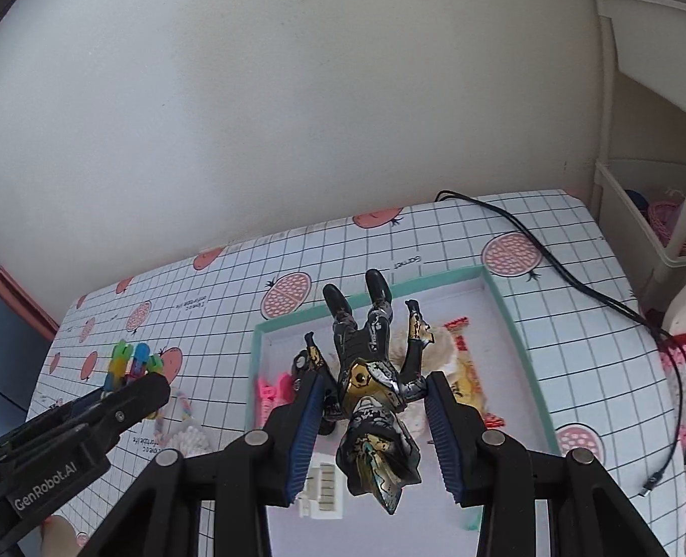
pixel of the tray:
(x=503, y=354)
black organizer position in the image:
Black organizer not visible
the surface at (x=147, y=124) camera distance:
33.9 centimetres
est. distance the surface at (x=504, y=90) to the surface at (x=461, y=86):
5.4 centimetres
